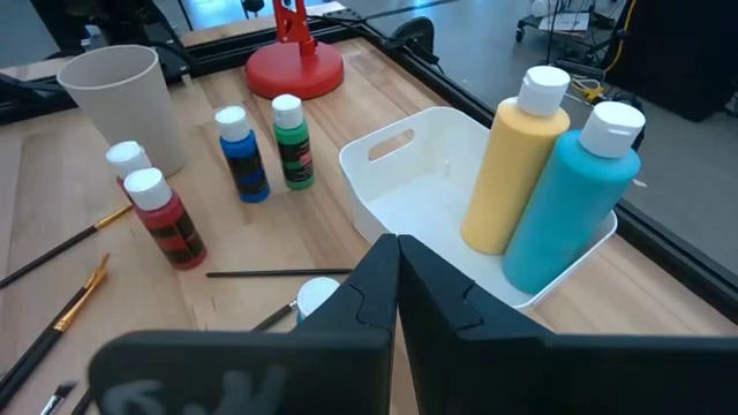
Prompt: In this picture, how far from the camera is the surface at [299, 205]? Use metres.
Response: 0.393 m

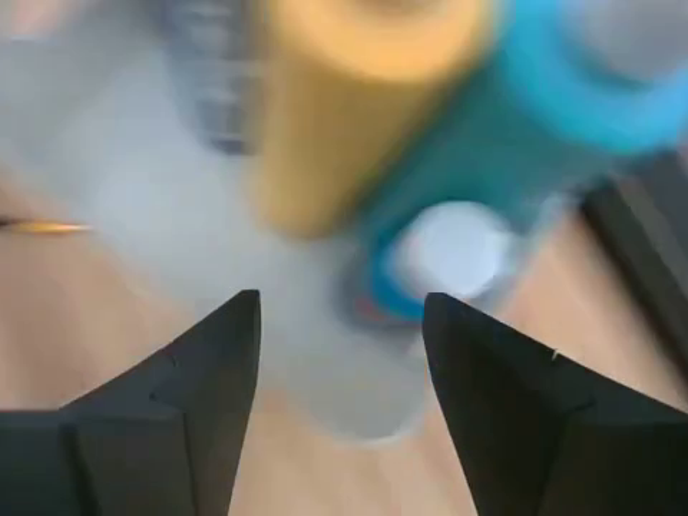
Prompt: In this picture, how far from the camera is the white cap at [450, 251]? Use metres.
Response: 0.134 m

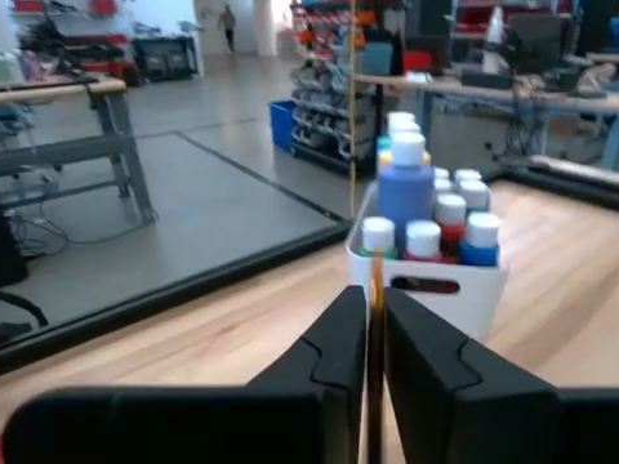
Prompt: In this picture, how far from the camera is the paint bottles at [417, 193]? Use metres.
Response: 0.348 m

